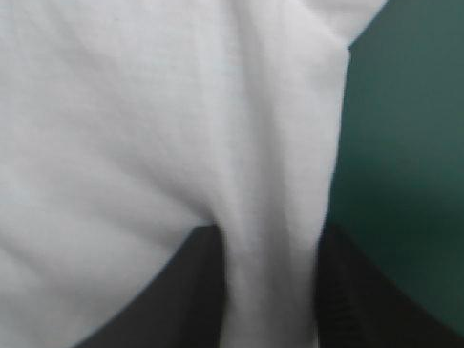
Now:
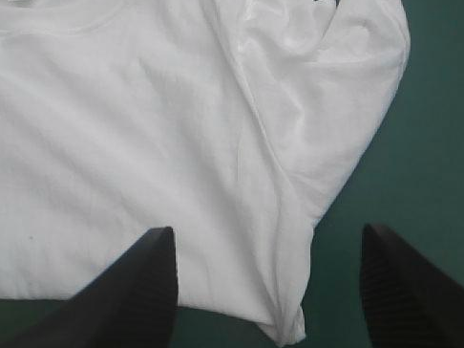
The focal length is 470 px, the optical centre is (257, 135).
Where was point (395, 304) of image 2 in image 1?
on the gripper
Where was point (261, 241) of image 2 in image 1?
out of view
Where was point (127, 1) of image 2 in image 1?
out of view
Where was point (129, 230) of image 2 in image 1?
out of view
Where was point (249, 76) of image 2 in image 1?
out of view
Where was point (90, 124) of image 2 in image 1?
out of view
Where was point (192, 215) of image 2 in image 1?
out of view
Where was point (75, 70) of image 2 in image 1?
out of view
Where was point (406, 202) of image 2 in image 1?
out of view
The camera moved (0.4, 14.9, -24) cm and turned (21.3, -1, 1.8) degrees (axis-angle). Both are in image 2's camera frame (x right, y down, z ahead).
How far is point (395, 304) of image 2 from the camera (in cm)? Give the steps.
Match in image 1: it moves with the camera, so can't triangulate
Depth by eye: about 9.4 cm
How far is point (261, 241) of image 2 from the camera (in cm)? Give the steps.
Match in image 1: out of view, so can't triangulate
Depth by eye: about 29.7 cm
